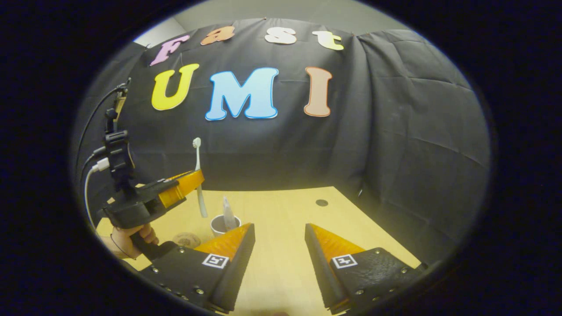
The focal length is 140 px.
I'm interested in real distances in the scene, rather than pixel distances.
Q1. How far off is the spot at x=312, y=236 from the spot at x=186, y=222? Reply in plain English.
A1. Straight line: 44.0 centimeters.

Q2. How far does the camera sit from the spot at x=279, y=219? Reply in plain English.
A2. The spot at x=279, y=219 sits about 42.4 centimeters away.

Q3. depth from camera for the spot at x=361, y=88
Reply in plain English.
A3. It's 59.5 centimeters away.

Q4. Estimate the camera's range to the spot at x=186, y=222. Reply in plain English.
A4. Estimated at 34.6 centimeters.

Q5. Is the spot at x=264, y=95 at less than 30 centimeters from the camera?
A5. no

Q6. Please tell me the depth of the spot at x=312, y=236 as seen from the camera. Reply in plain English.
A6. It's roughly 11.2 centimeters from the lens.

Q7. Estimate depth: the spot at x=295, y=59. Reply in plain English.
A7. Looks like 55.3 centimeters.

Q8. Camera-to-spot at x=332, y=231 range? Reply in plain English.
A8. About 36.0 centimeters.

